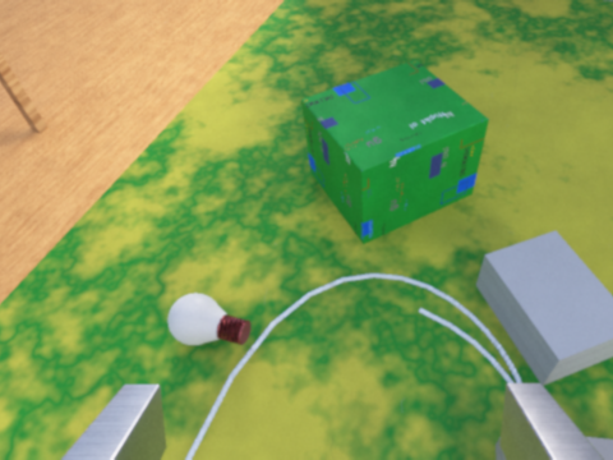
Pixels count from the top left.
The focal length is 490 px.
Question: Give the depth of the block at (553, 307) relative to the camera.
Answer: approximately 0.289 m

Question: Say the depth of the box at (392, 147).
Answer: approximately 0.334 m

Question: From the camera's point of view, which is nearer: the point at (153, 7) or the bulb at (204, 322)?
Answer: the bulb at (204, 322)

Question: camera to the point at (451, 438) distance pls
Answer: approximately 0.282 m

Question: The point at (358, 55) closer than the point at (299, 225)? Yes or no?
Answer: no

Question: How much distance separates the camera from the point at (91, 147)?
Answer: approximately 1.697 m

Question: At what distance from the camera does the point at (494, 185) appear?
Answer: approximately 0.409 m

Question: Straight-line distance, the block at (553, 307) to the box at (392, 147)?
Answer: approximately 0.147 m

